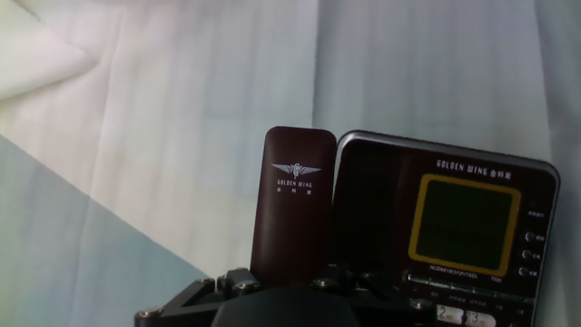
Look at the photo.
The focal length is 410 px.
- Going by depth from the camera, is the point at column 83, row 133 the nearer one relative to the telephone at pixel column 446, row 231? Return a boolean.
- False
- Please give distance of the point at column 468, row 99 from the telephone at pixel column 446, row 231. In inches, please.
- 5.3 inches.
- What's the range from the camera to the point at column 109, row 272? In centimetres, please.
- 38.8 centimetres.
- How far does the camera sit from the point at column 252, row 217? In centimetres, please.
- 38.0 centimetres.
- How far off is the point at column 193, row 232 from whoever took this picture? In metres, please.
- 0.385 metres.
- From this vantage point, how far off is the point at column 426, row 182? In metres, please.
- 0.312 metres.
